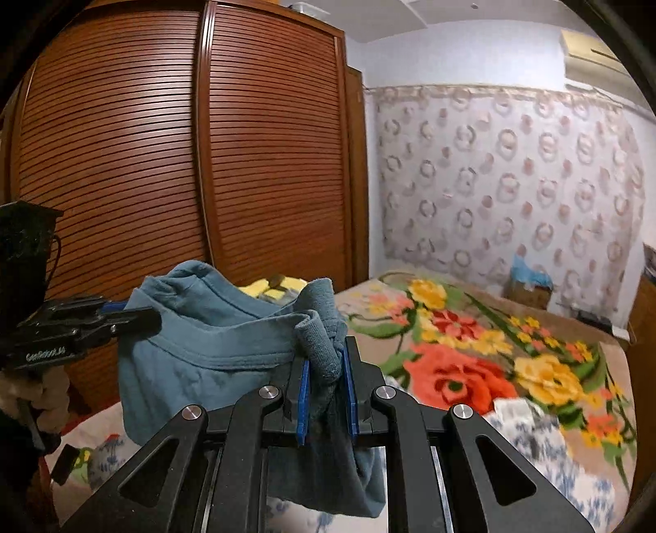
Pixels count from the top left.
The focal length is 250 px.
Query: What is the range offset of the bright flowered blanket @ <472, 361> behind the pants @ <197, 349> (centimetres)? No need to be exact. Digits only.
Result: 56
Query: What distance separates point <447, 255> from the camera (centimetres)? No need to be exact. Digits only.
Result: 183
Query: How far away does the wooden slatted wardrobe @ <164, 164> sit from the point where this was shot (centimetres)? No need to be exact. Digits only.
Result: 60
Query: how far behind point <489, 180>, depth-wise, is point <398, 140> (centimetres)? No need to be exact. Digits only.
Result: 38
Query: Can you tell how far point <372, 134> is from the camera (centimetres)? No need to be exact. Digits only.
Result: 193
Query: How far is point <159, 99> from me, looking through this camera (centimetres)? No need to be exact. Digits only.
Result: 51
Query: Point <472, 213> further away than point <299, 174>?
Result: yes
